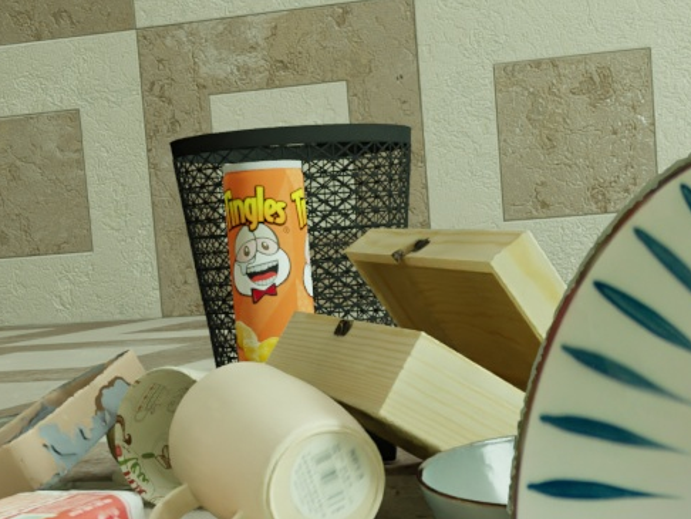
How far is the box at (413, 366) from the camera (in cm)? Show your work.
Opposite edges: (273, 349), (540, 347)
Actual span ≈ 14.8 cm
Span in the image = √((540 − 273)² + (349 − 347)²) = 267 px
Focal length ≈ 1300 px
Depth = focal length × actual span ÷ span in the image = 1300 × 14.8 ÷ 267 = 72.1 cm
